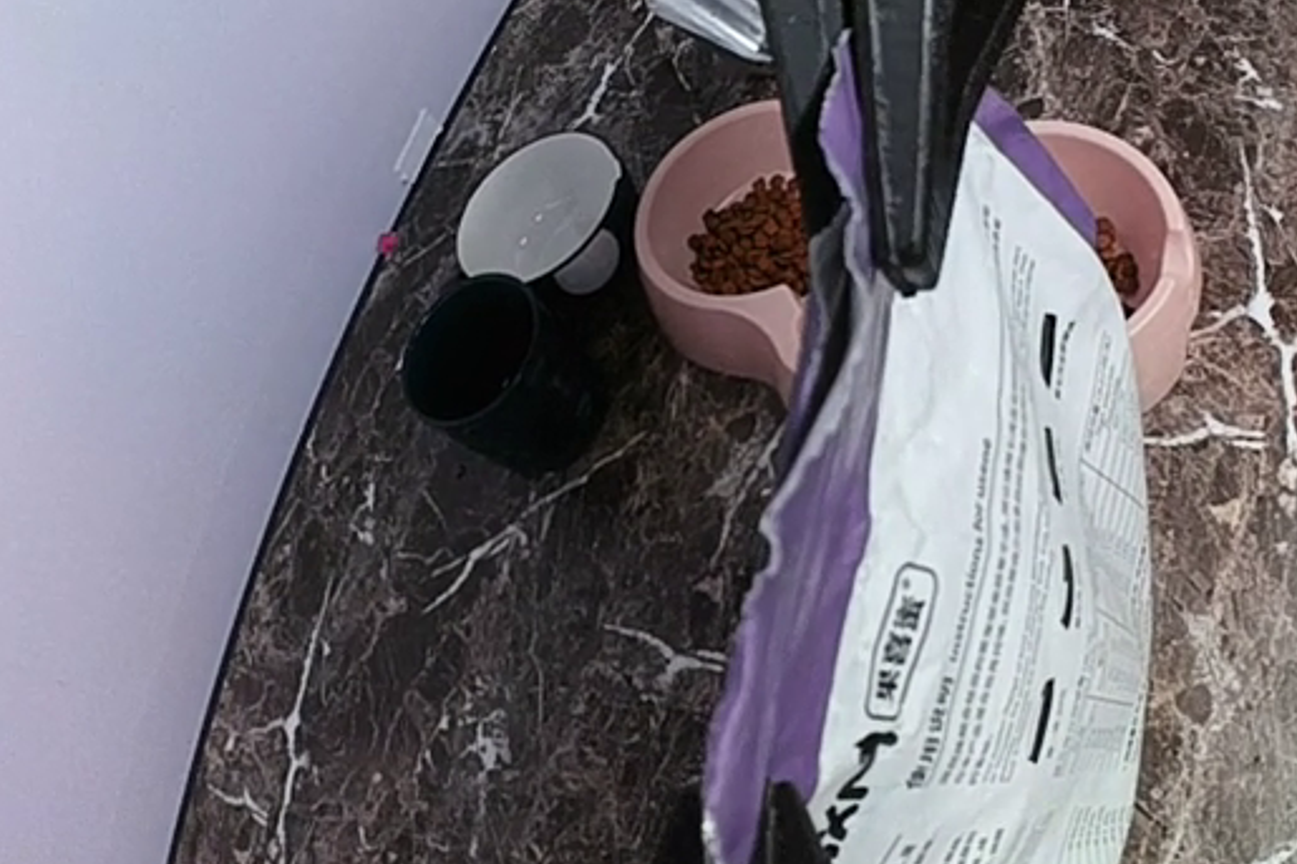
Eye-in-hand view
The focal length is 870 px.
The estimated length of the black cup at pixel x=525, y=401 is 11.4 cm.
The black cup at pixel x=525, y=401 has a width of 7.9 cm.
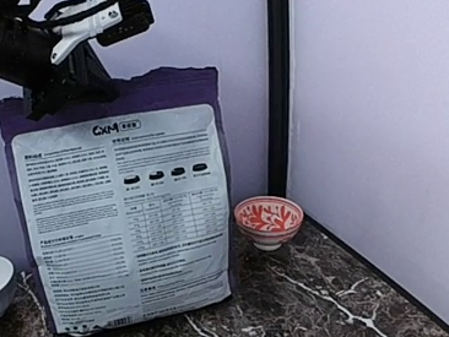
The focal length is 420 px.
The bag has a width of 24.5 cm.
